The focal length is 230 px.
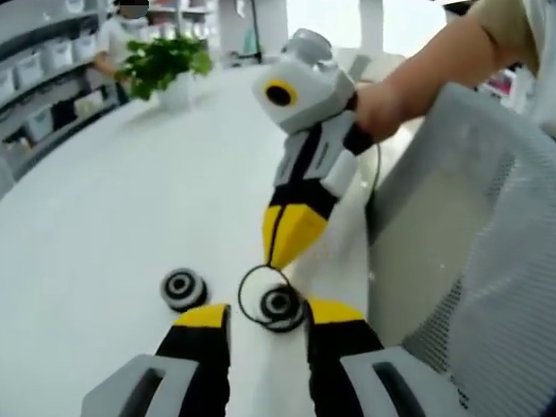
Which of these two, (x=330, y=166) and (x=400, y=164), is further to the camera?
(x=400, y=164)

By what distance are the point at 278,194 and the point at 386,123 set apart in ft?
0.435

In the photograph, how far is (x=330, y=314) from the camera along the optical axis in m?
0.091

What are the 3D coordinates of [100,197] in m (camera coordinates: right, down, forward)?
(-0.324, -0.017, 0.320)

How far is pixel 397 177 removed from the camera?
242 millimetres

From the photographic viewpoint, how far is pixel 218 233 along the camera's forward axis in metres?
0.256

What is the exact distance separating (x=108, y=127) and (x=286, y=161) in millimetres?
875

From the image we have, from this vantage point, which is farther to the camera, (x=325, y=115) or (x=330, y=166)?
(x=325, y=115)

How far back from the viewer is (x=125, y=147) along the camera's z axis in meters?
0.481

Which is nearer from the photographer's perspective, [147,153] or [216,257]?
[216,257]

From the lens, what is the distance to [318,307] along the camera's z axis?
0.097 meters

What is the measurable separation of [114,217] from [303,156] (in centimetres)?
29.1

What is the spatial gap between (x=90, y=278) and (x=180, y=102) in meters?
0.686

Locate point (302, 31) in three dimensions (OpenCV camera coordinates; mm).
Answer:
(23, -145, 144)

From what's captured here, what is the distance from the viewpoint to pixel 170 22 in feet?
7.197

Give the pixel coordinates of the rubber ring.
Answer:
(241, 292)

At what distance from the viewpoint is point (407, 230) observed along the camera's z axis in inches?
9.21

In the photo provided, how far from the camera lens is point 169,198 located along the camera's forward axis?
30.9cm
